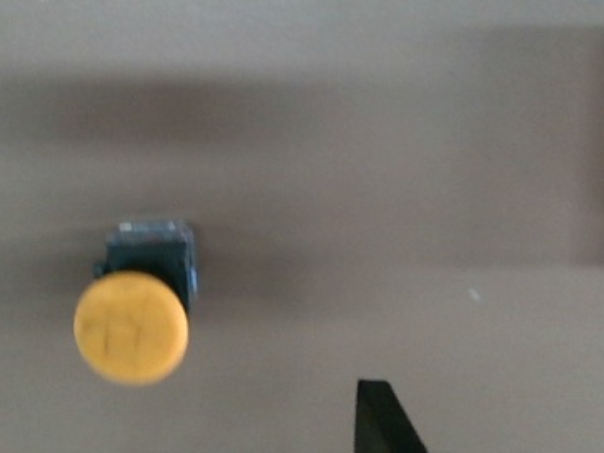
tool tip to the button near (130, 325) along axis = 5.1cm
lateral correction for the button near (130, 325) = left by 1.7cm
